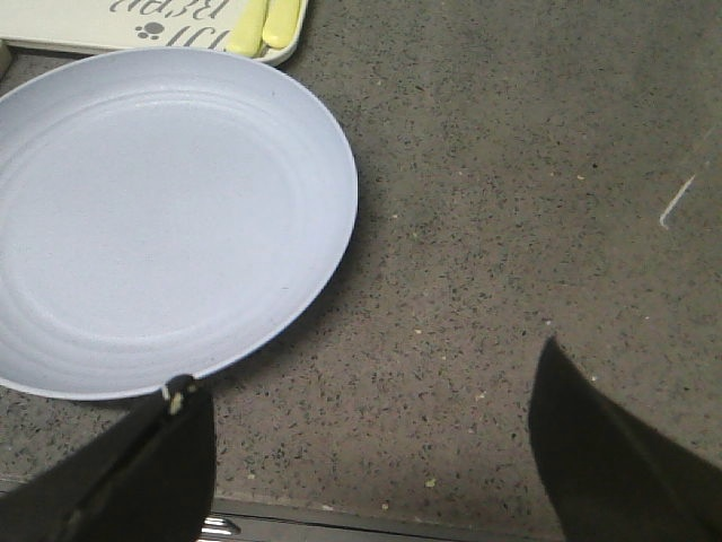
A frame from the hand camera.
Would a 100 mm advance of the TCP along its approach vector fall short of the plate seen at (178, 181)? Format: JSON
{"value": true}
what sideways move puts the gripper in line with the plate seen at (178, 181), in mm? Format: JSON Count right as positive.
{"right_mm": -112}
